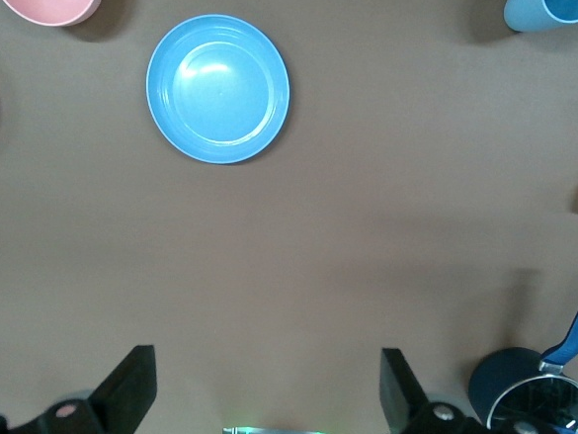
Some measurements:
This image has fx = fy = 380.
From where this photo was taken, how far away is the blue plate at column 218, row 88? Report lengths in cm. Round it. Leave out the unit.
55

Give me the range from the camera to the blue-handled pan at column 537, row 394. Report lengths in cm. Round it. Leave out the unit.
59

Is distance camera to pixel column 267, row 269 smaller than 100 centimeters? Return a boolean.
true

From the camera, how far is pixel column 268, row 91? Report lengths in cm. Round it. Leave out the unit.
55

From the blue plate at column 218, row 88, how far is the blue-handled pan at column 537, row 394? Report lengths in cm. Round it. Leave out the unit.
68

